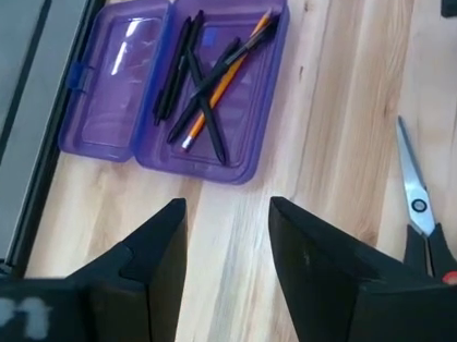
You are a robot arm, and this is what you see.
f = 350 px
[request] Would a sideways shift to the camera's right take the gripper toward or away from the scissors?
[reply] toward
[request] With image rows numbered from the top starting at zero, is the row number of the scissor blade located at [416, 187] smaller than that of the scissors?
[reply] yes
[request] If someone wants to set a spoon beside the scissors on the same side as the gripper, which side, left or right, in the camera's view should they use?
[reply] left
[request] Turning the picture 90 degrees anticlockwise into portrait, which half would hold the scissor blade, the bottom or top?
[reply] top
